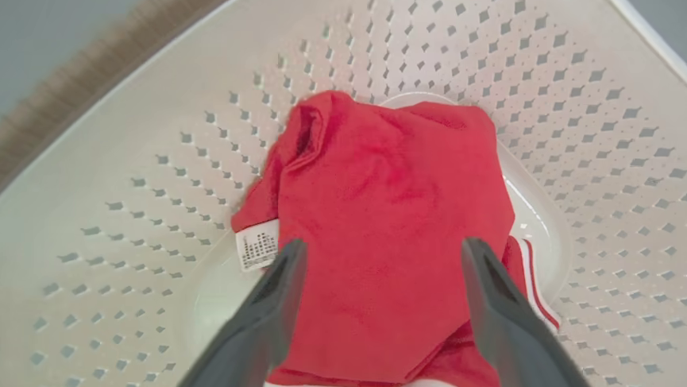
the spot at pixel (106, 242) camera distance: 158 millimeters
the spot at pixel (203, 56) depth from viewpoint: 141 millimeters
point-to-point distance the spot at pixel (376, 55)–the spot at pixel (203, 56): 82 millimeters
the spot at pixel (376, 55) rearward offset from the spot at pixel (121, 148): 49 millimeters
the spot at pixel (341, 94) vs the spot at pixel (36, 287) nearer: the spot at pixel (36, 287)
